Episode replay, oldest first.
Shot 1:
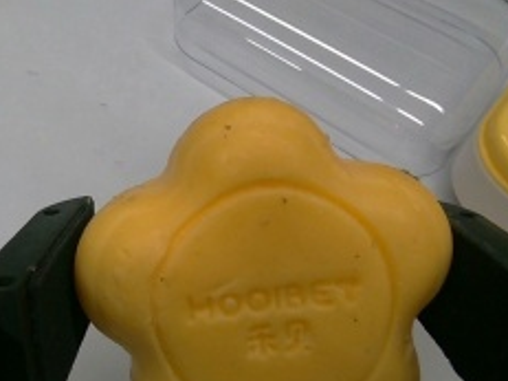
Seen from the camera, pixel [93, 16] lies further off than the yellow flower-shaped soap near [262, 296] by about 14.8 cm.
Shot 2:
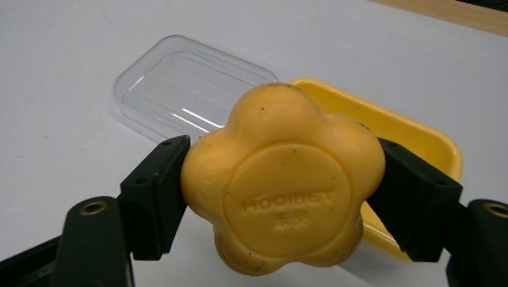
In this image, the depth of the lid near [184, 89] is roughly 24.3 cm.
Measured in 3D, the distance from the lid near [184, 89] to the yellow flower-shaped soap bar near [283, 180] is 19.8 cm.
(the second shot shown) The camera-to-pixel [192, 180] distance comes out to 7.3 cm.
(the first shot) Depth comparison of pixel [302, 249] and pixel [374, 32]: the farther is pixel [374, 32].
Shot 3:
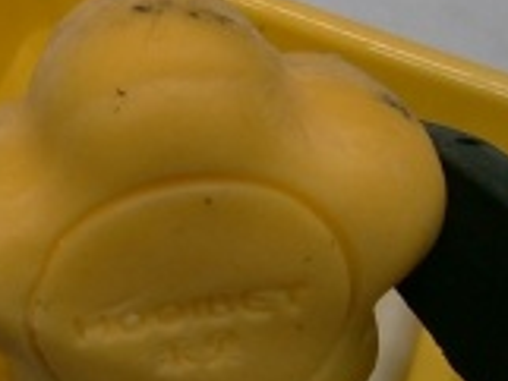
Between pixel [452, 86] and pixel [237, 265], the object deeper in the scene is pixel [452, 86].
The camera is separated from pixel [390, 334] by 14.3 cm.
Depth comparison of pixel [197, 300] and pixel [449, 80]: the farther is pixel [449, 80].
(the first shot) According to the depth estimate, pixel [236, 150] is 6.6 cm from the camera.
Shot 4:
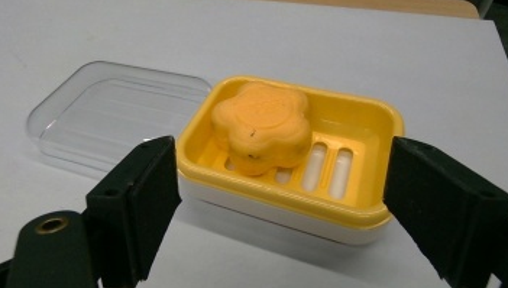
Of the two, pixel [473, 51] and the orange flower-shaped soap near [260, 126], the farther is pixel [473, 51].
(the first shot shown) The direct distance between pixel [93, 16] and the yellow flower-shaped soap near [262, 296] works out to 19.1 cm.
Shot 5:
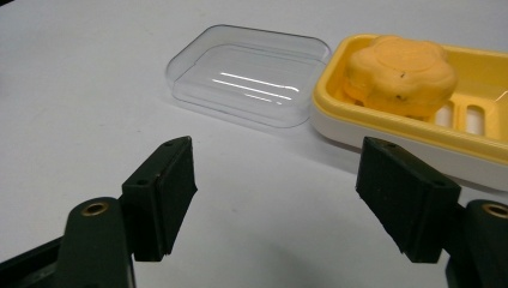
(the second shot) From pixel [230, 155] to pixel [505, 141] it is 25.9 cm.
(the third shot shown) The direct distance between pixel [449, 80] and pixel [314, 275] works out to 6.8 cm.
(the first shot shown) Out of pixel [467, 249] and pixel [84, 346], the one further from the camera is pixel [84, 346].
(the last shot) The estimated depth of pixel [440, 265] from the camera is 12.3 cm.
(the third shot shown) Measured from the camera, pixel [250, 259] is 7.1 cm away.
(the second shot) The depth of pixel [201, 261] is 16.7 cm.
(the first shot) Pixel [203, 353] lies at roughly 6.8 cm from the camera.
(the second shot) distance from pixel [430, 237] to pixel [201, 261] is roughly 13.7 cm
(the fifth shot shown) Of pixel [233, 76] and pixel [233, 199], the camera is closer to pixel [233, 199].
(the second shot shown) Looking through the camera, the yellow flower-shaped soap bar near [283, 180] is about 6.8 cm away.
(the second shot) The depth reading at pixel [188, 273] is 16.4 cm.
